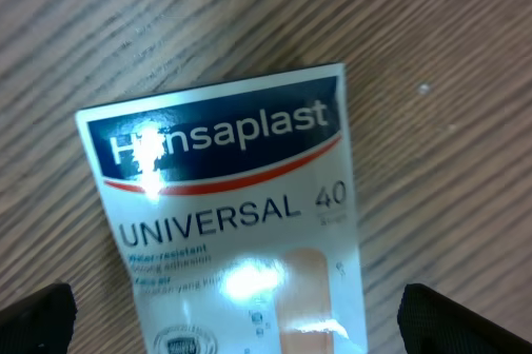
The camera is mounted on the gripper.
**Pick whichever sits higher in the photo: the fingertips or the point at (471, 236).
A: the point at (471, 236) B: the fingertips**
A

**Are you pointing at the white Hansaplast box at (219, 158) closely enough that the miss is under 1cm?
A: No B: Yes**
A

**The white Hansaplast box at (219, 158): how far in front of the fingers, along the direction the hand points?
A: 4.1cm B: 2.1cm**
B

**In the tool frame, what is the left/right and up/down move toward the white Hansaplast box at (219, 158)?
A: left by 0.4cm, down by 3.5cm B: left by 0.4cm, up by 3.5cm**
B

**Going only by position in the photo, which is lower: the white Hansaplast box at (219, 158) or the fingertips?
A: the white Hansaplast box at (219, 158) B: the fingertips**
B

